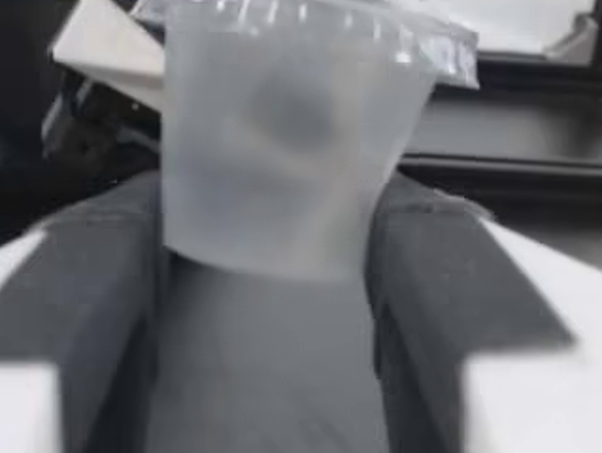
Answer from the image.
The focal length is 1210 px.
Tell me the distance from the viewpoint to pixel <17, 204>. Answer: 54.3 centimeters
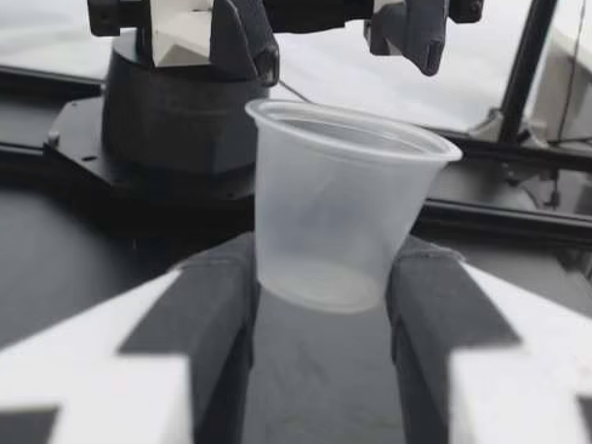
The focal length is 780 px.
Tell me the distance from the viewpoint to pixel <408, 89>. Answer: 86.6 centimeters
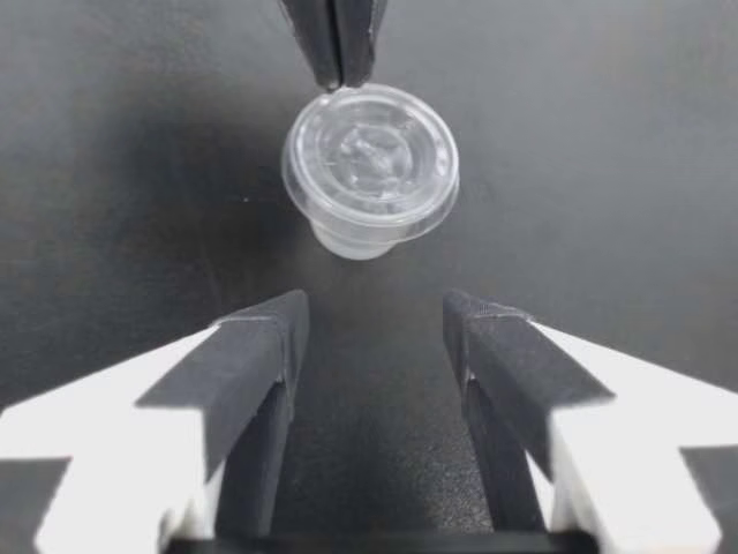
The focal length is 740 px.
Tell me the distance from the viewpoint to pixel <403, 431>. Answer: 18.4 centimeters
